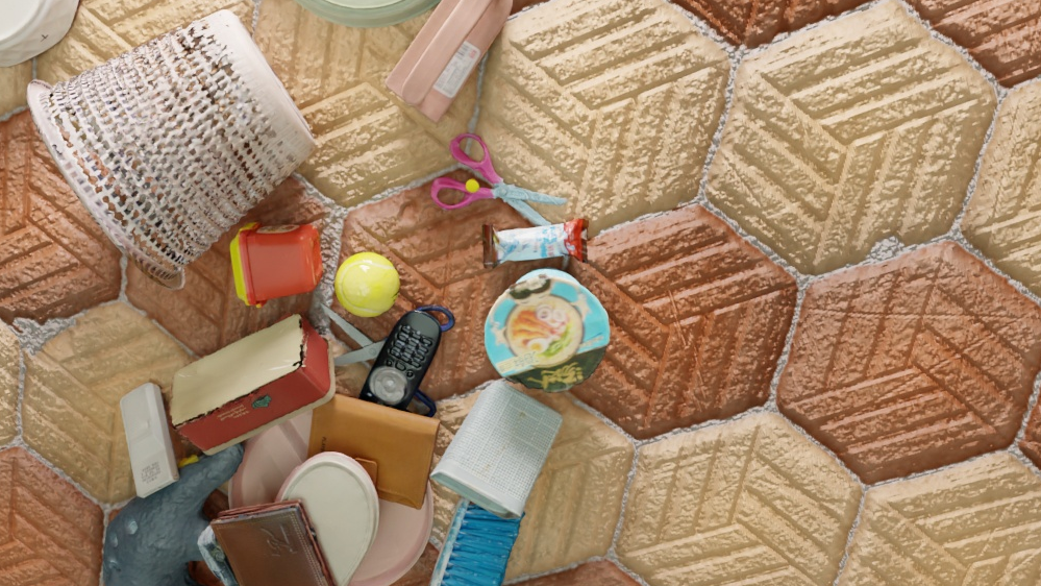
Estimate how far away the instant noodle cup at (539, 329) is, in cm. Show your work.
Edges: (484, 329), (610, 329)
Physical size across the line of sight ≈ 12.0 cm
Apparent size = 610 - 484 = 126 px
Focal length ≈ 960 px
Depth = focal length · physical size / apparent size = 960 · 12.0 / 126 = 91.4 cm
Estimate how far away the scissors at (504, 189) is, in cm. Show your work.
Edges: (449, 148), (549, 222)
Physical size across the line of sight ≈ 12.2 cm
Apparent size = √((549 - 449)² + (222 - 148)²) = 124 px
Depth = focal length · physical size / apparent size = 960 · 12.2 / 124 = 94.5 cm
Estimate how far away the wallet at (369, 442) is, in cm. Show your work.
Edges: (310, 431), (432, 462)
Physical size across the line of sight ≈ 13.0 cm
Apparent size = √((432 - 310)² + (462 - 431)²) = 126 px
Depth = focal length · physical size / apparent size = 960 · 13.0 / 126 = 99.0 cm
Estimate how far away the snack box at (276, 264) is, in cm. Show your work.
Edges: (231, 263), (322, 263)
Physical size across the line of sight ≈ 9.1 cm
Apparent size = 322 - 231 = 91 px
Depth = focal length · physical size / apparent size = 960 · 9.1 / 91 = 96.0 cm
